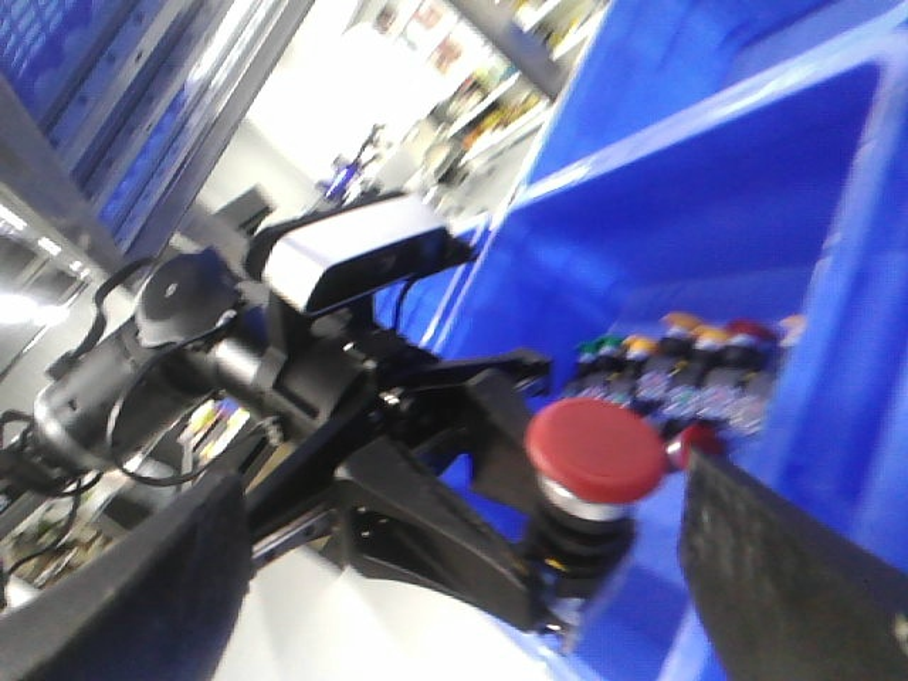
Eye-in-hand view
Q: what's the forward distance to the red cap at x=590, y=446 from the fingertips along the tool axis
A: I'd say 7.1 cm.
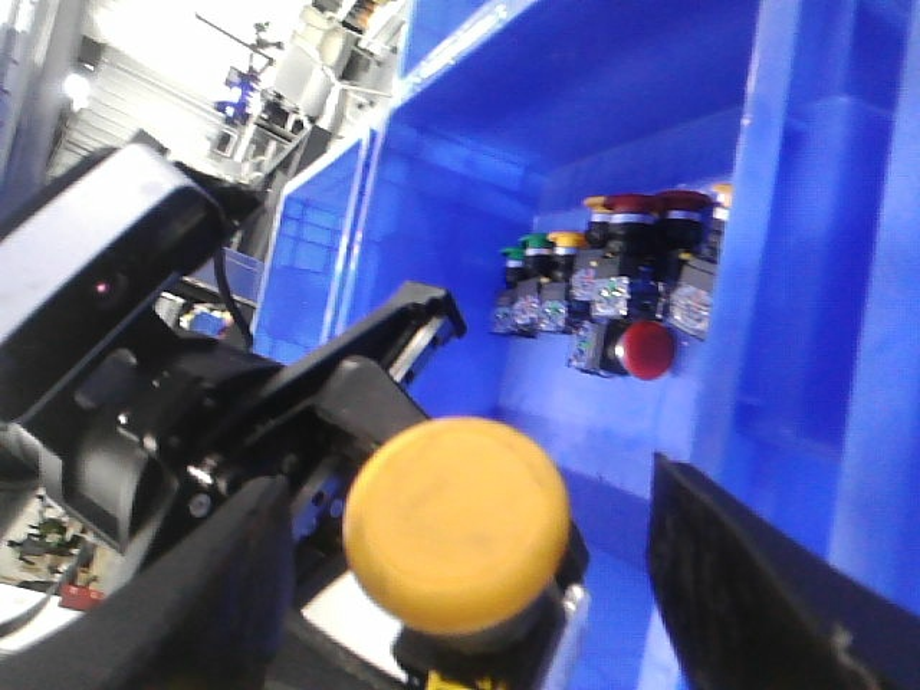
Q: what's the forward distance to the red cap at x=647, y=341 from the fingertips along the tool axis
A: I'd say 32.5 cm.
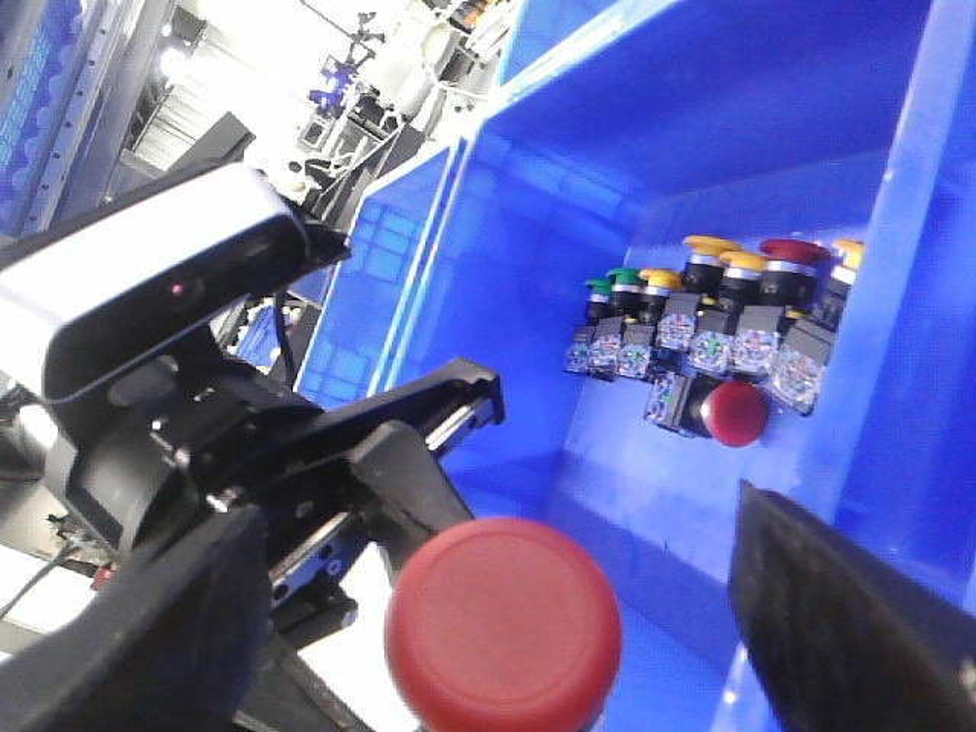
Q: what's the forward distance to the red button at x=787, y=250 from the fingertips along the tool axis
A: I'd say 31.0 cm.
